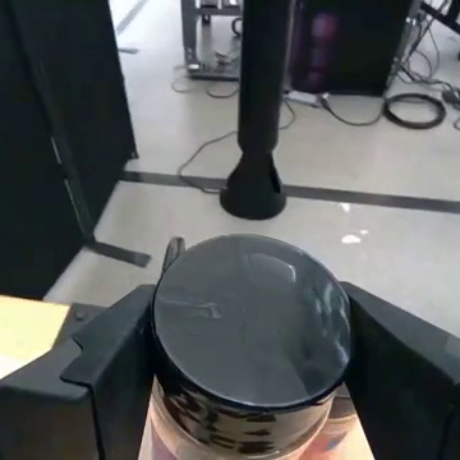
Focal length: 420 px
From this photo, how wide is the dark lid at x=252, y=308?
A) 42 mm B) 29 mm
A)

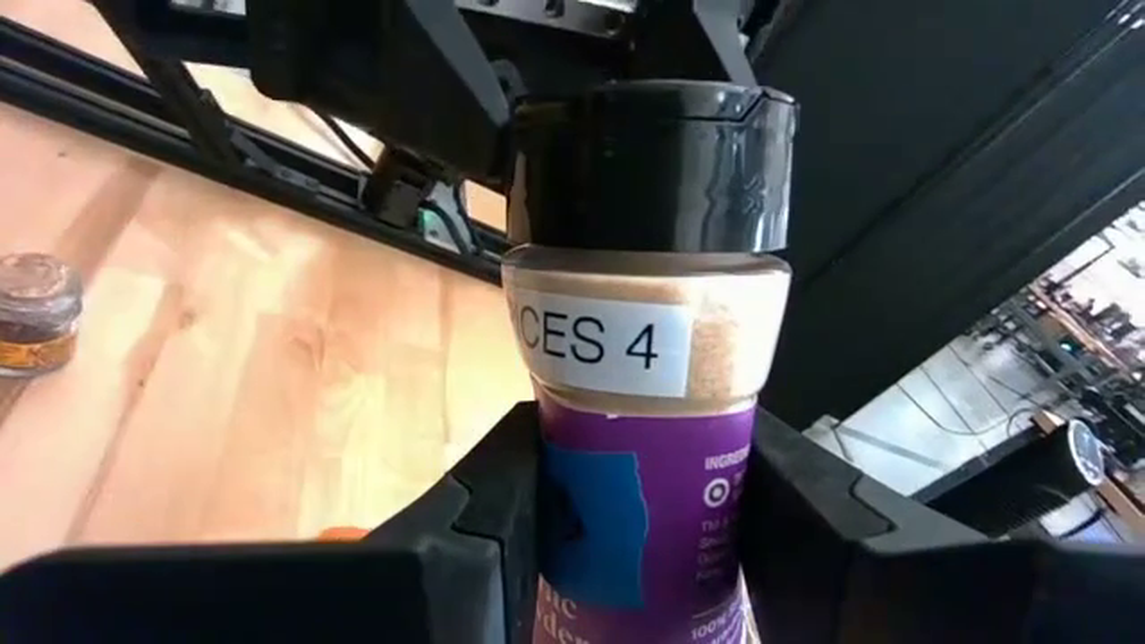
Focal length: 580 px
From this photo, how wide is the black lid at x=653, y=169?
21 mm

